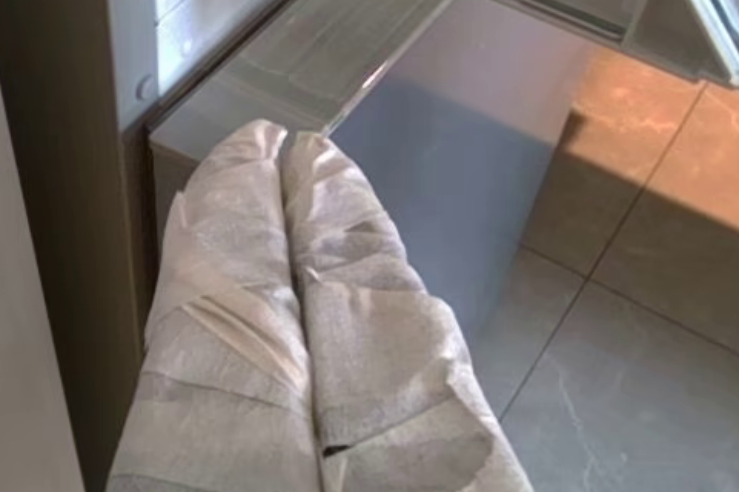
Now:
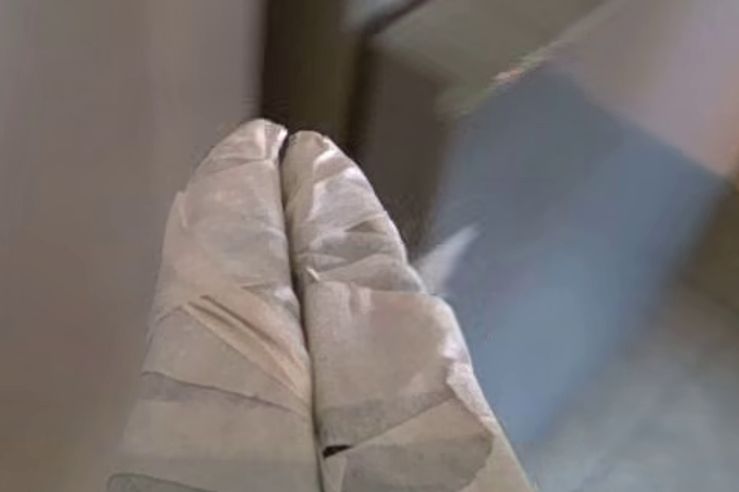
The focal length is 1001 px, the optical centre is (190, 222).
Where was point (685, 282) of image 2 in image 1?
[528, 252]
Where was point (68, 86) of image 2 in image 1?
out of view
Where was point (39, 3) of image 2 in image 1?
out of view
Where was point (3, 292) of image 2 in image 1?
out of view
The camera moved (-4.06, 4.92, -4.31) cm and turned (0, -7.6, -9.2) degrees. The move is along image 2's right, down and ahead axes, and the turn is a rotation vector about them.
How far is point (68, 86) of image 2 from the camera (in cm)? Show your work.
In image 1: out of view, so can't triangulate
Depth ≈ 35.2 cm
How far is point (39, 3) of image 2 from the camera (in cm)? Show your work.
In image 1: out of view, so can't triangulate
Depth ≈ 32.0 cm
